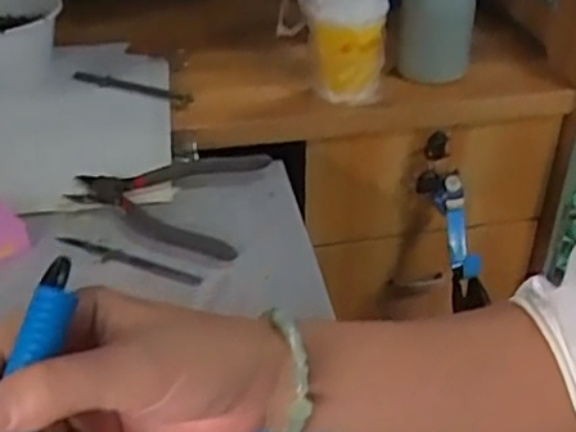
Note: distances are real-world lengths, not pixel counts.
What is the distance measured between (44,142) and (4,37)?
118 mm

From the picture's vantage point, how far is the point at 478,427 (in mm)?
388

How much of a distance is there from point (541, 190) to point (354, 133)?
0.274m

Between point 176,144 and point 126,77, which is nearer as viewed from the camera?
point 176,144

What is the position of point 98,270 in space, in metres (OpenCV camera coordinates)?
(-0.152, 0.044, 0.621)

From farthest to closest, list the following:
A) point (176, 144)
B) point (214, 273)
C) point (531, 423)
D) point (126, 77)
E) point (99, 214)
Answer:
point (126, 77), point (176, 144), point (99, 214), point (214, 273), point (531, 423)

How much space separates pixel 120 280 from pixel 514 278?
580mm

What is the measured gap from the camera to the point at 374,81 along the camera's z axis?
806 millimetres

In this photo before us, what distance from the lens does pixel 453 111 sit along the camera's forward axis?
84.4cm

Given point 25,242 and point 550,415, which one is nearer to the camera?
point 550,415

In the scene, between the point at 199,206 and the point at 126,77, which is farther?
the point at 126,77

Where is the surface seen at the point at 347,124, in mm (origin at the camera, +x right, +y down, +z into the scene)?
(64, -98, 823)

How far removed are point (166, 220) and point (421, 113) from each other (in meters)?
0.320

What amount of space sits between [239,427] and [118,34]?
843mm

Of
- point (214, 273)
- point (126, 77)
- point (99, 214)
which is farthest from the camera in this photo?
point (126, 77)

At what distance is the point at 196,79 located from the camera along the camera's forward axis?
87.7 centimetres

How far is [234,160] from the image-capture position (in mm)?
733

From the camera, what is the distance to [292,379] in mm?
336

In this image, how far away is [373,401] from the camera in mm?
362

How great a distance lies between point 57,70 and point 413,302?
1.750 feet

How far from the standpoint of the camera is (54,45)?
3.169 feet

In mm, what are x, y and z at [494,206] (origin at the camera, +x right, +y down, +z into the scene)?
(251, -12, 935)

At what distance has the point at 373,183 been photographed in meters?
0.864
